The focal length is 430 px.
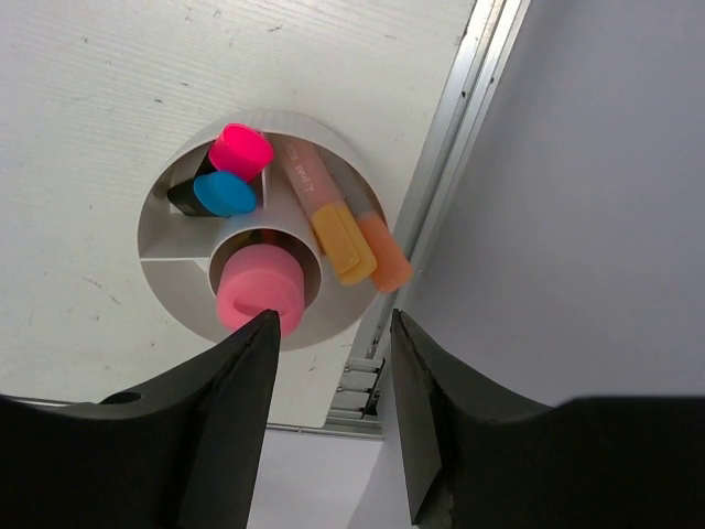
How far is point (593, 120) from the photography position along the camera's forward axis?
249mm

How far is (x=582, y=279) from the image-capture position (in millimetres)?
245

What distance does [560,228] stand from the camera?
26.7 centimetres

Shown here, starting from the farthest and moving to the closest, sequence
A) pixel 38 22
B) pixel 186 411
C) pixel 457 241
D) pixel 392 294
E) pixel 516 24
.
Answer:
1. pixel 392 294
2. pixel 457 241
3. pixel 516 24
4. pixel 38 22
5. pixel 186 411

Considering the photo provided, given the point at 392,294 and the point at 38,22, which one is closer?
the point at 38,22

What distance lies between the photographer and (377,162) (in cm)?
33.4

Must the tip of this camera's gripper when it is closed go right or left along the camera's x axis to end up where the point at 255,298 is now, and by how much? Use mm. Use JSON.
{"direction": "left", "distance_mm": 39}

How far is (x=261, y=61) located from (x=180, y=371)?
258mm

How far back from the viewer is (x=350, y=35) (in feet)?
0.946

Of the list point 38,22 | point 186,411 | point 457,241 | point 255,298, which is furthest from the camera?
point 457,241

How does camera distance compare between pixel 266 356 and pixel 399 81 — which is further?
pixel 399 81

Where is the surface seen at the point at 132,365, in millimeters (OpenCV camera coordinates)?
(-206, 88, 401)

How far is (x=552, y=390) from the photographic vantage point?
0.259m

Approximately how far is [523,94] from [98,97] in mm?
296

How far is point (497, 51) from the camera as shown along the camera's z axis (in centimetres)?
32.1

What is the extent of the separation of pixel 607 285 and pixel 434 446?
0.198m

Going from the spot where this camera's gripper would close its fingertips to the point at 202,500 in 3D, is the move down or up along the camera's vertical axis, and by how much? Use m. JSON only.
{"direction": "down", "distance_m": 0.024}

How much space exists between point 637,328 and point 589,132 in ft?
0.385

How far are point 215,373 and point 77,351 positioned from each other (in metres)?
0.372

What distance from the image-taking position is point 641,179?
0.215m

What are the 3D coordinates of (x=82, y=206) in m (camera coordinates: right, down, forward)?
(-0.204, -0.048, 0.321)

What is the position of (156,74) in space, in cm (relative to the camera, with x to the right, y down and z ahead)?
(-13.0, -13.1, 28.5)

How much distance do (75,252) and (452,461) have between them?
0.365 m

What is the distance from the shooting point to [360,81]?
30.3cm

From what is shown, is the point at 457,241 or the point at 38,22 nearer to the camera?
the point at 38,22

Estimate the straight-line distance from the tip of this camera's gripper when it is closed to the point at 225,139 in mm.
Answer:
115

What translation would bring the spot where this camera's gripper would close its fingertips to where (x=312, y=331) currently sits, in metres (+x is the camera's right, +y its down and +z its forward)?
(-0.022, 0.025, 0.152)
